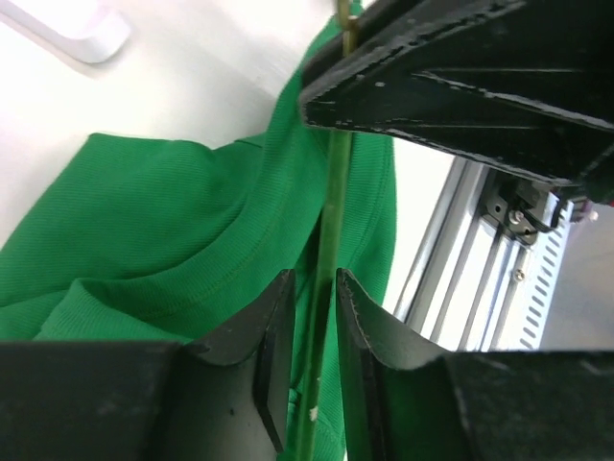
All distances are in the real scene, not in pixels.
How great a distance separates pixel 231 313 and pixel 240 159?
0.306 feet

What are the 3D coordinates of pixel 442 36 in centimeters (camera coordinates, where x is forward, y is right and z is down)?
(8.2, 2.9, -4.3)

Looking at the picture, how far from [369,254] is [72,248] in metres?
0.169

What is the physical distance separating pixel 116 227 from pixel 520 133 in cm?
19.1

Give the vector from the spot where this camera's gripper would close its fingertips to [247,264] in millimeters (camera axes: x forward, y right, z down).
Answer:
(58, -36, -1)

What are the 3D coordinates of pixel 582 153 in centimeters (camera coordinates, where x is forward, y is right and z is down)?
(9.7, 7.1, -2.0)

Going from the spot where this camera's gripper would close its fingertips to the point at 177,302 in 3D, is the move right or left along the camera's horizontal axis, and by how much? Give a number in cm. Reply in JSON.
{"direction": "left", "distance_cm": 7.4}

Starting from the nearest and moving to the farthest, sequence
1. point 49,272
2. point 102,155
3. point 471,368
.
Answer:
point 471,368
point 49,272
point 102,155

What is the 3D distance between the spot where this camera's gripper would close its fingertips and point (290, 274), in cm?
1.5

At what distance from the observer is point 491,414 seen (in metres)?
0.030

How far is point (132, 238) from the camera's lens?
20.2 centimetres

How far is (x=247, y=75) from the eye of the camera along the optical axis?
0.855 feet

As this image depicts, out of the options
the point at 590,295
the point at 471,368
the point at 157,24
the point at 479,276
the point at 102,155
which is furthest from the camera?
the point at 590,295

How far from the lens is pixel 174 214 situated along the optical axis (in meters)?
0.209

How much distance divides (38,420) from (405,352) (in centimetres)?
5.7

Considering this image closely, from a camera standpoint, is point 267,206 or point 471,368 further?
point 267,206

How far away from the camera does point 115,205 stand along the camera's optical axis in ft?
0.660

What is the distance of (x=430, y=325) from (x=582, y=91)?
0.243 m

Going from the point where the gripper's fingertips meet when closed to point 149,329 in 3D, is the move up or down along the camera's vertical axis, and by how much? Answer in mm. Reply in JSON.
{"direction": "down", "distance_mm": 30}

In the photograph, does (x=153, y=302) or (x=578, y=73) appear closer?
(x=578, y=73)

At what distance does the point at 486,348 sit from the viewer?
319mm

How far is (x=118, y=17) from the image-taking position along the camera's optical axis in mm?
210

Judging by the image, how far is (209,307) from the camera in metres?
0.204

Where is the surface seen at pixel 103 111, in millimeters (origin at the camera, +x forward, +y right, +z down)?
(220, -124, -70)

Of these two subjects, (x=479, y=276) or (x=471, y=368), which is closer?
(x=471, y=368)

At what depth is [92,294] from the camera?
0.601 ft

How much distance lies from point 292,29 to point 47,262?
225 millimetres
